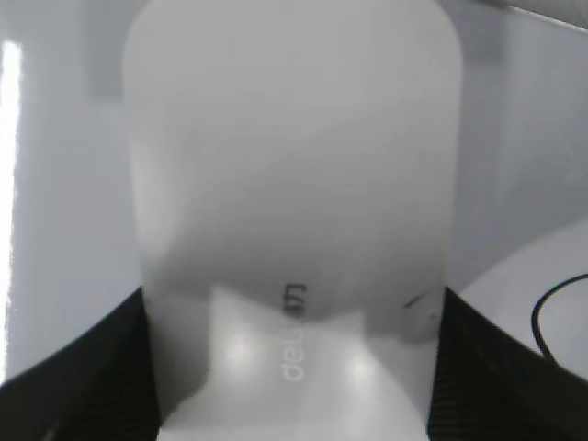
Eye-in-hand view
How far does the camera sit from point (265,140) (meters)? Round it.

around 0.08m

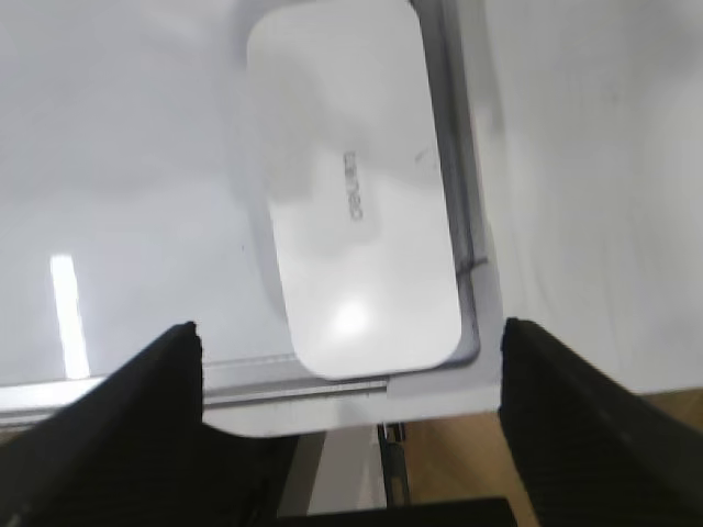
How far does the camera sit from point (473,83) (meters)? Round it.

around 0.21m

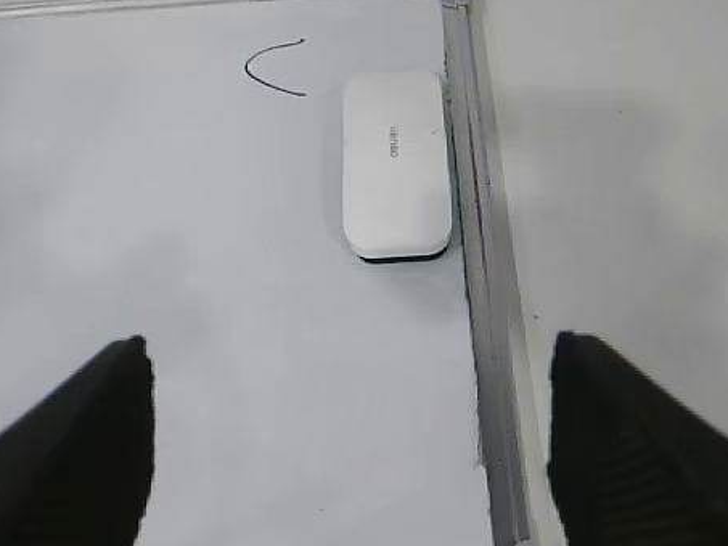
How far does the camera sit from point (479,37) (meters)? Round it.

around 0.54m

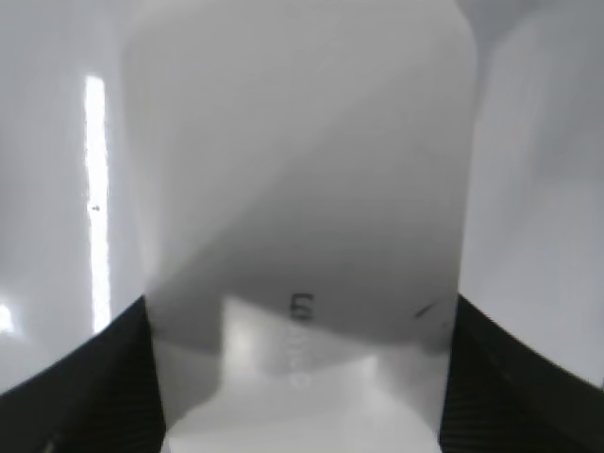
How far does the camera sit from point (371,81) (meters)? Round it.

around 0.08m

